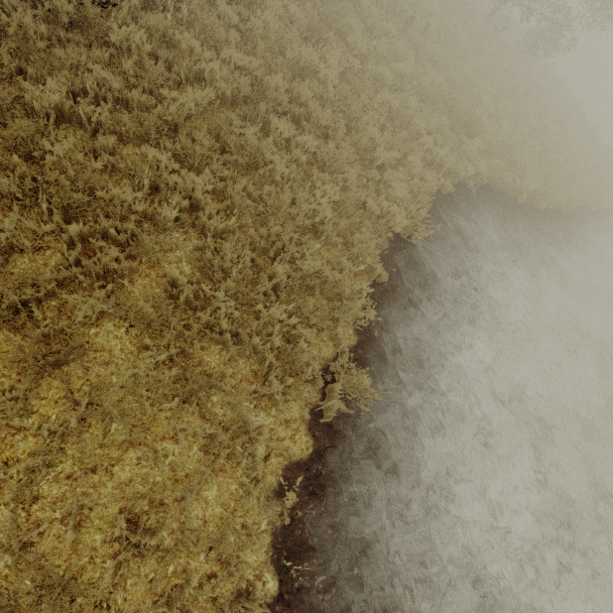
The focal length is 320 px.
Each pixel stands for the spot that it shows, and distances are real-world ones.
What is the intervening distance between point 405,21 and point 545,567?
16.5 m

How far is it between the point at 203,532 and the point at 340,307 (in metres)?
3.23

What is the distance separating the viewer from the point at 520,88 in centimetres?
1660

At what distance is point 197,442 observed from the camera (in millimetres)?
3521

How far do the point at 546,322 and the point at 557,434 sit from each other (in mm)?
3164

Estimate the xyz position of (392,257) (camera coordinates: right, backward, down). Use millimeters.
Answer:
(1779, -6566, -1016)

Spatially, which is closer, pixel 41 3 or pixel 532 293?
pixel 41 3

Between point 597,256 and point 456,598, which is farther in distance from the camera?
point 597,256

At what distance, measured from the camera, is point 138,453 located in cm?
298

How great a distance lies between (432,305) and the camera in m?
6.62

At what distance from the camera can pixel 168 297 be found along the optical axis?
4.05 meters

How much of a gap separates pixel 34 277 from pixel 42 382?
1011 millimetres

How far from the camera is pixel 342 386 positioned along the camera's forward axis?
447 cm

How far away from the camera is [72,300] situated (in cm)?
322

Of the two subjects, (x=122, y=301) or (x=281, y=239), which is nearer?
(x=122, y=301)

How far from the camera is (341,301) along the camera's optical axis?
532 cm

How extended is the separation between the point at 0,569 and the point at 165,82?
21.3 ft

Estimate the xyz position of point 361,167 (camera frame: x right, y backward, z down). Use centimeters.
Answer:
(120, -690, -303)

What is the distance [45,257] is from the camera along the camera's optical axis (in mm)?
3597

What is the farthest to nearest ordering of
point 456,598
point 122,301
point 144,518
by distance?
point 456,598, point 122,301, point 144,518

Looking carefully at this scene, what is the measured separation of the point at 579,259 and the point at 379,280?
10805mm

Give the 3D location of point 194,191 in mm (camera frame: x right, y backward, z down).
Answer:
(-1600, -4571, -1643)

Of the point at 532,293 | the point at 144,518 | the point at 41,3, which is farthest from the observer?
the point at 532,293
